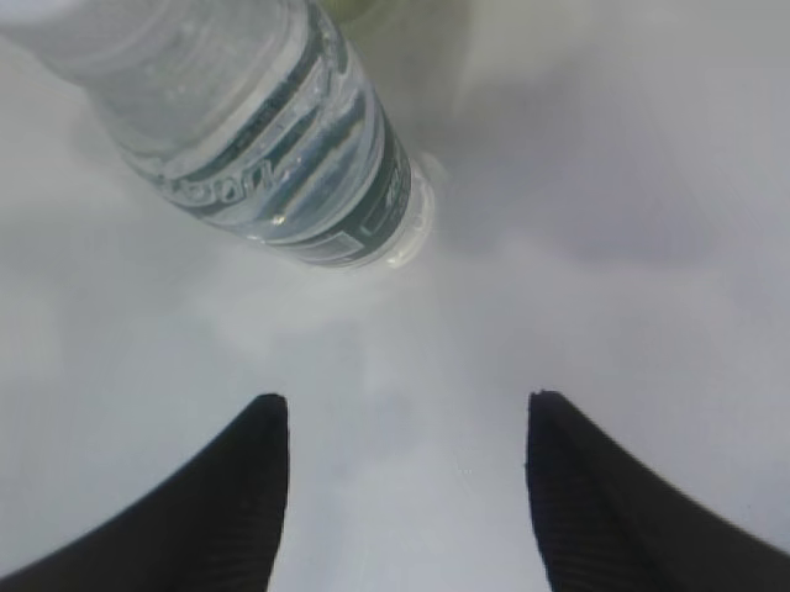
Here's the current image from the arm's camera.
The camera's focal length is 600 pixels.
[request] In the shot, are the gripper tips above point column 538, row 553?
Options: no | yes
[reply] yes
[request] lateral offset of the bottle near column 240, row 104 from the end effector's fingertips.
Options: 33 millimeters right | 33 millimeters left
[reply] 33 millimeters left
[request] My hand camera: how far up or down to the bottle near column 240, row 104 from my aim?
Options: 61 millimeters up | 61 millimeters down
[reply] 61 millimeters up
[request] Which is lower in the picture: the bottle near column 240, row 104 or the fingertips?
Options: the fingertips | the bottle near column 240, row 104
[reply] the fingertips
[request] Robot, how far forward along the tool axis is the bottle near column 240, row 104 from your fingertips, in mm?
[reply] 22 millimeters
